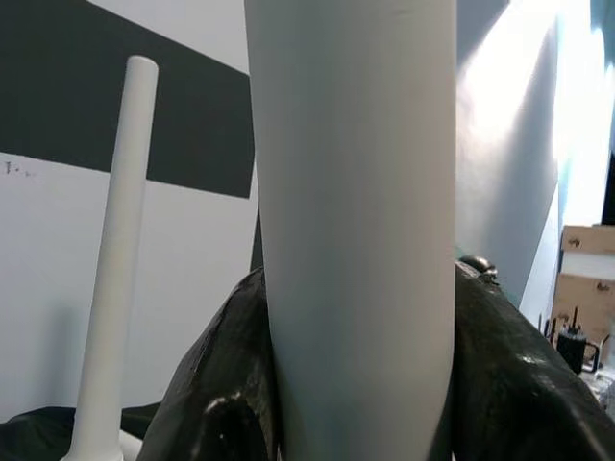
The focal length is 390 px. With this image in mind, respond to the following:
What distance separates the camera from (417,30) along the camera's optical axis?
0.183 feet

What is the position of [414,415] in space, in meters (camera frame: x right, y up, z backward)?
(0.016, -0.029, -0.061)

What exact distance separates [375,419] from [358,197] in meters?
0.034

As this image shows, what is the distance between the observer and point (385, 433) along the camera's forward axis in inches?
2.41

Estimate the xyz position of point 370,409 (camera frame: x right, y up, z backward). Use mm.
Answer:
(9, -28, -60)

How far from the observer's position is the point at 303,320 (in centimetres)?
6.1

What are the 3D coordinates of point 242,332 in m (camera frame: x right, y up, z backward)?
(-0.011, -0.017, -0.064)

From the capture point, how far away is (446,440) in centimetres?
6.5

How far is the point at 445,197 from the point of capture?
61mm

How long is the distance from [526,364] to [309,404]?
0.107 ft

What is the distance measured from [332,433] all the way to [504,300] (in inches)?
1.44

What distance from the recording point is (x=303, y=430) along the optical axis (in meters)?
0.065

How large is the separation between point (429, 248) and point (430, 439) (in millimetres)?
31

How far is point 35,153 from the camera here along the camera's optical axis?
19.00 inches

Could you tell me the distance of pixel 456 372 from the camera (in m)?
0.063

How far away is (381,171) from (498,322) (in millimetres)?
30

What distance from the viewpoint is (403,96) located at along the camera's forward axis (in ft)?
0.184

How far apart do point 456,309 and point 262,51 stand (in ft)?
0.172
